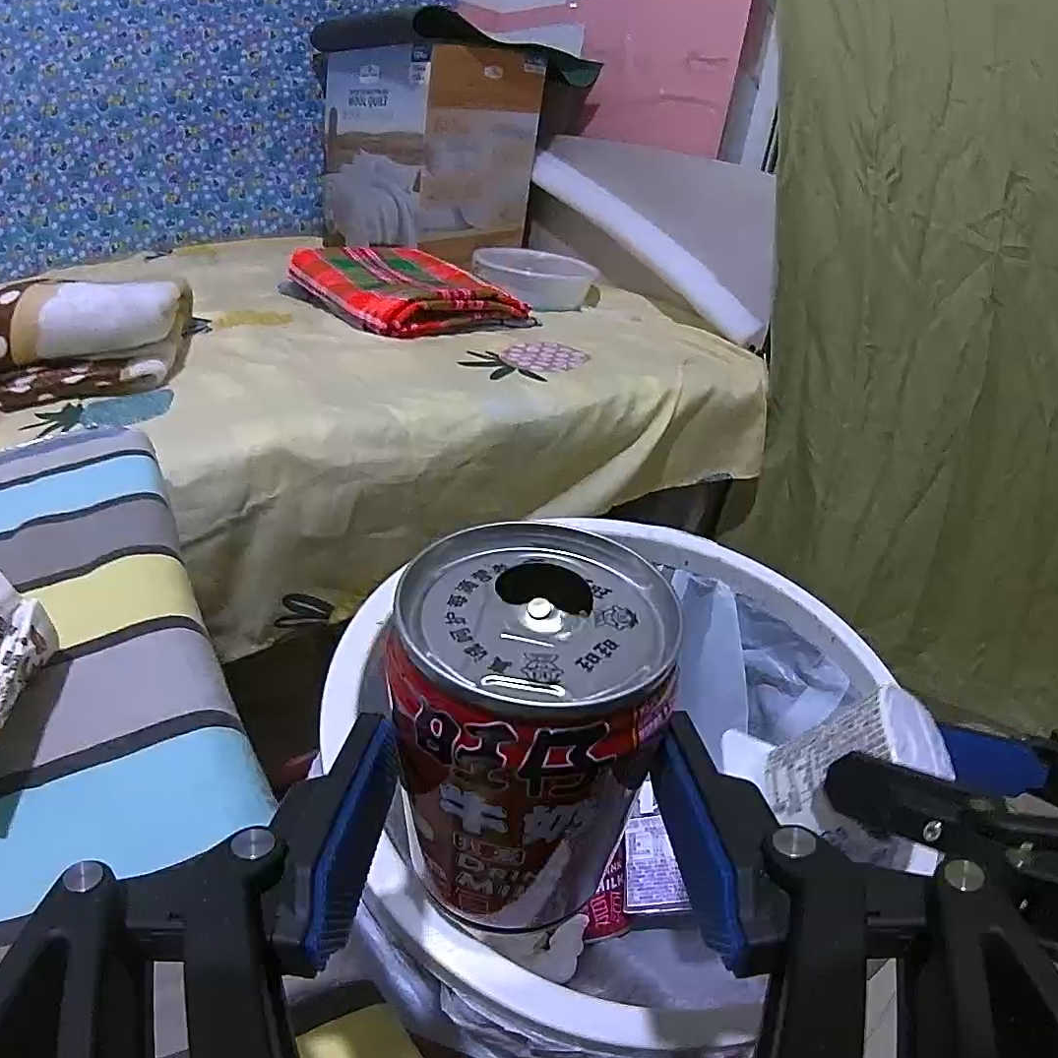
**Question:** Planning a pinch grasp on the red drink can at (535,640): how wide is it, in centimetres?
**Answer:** 4.4

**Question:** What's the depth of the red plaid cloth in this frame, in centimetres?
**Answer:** 73.5

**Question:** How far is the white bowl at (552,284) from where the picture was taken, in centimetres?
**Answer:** 98.7

